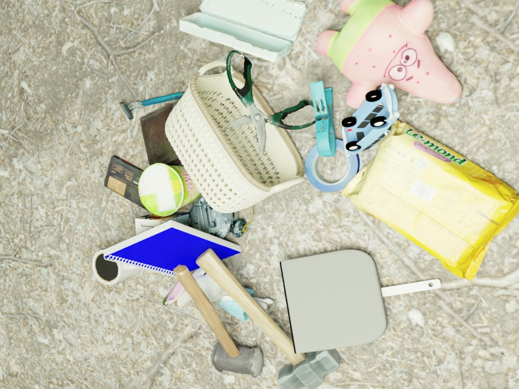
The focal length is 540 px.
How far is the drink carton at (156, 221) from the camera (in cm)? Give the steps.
Edges: (134, 226), (189, 216)
Real span across the view ≈ 10.9 cm
Span in the image = √((189 − 134)² + (226 − 216)²) = 56 px
Distance from the camera = focal length × real span / span in the image = 540 × 10.9 / 56 = 105.1 cm
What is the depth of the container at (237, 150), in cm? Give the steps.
Edges: (192, 75), (267, 197)
Real span across the view ≈ 24.8 cm
Span in the image = √((267 − 192)² + (197 − 75)²) = 143 px
Distance from the camera = focal length × real span / span in the image = 540 × 24.8 / 143 = 93.7 cm
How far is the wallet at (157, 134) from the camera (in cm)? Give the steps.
Edges: (166, 103), (171, 165)
Real span across the view ≈ 12.3 cm
Span in the image = √((171 − 166)² + (165 − 103)²) = 62 px
Distance from the camera = focal length × real span / span in the image = 540 × 12.3 / 62 = 107.1 cm
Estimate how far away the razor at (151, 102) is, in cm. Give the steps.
Edges: (119, 105), (183, 94)
Real span across the view ≈ 12.9 cm
Span in the image = √((183 − 119)² + (105 − 94)²) = 65 px
Distance from the camera = focal length × real span / span in the image = 540 × 12.9 / 65 = 107.2 cm
